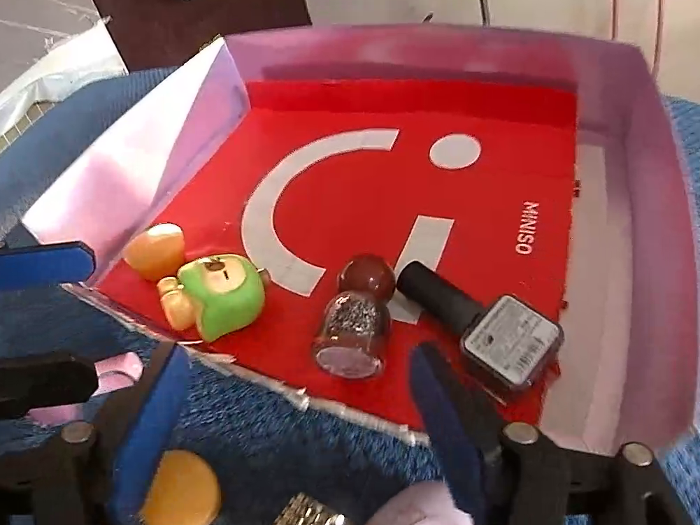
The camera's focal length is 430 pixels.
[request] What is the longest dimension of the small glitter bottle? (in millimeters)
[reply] 54
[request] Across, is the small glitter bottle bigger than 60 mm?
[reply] No.
